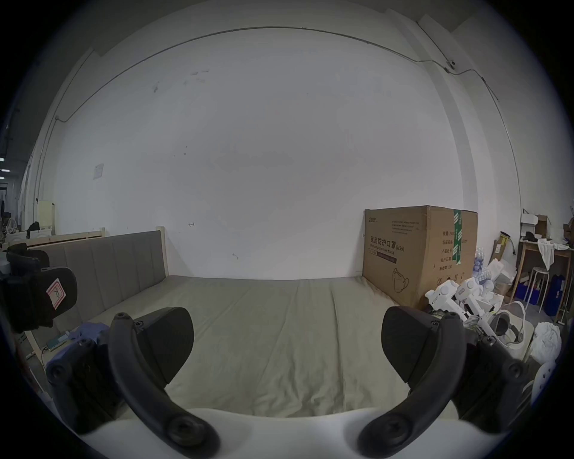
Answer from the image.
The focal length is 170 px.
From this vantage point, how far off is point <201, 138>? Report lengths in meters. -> 1.076 meters
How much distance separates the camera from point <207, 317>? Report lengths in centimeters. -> 62.4 centimeters
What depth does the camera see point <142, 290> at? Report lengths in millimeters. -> 762 millimeters
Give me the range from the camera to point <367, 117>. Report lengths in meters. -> 1.080 meters
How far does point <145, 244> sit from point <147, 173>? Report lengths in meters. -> 0.658 meters
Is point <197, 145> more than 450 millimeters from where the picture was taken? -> Yes
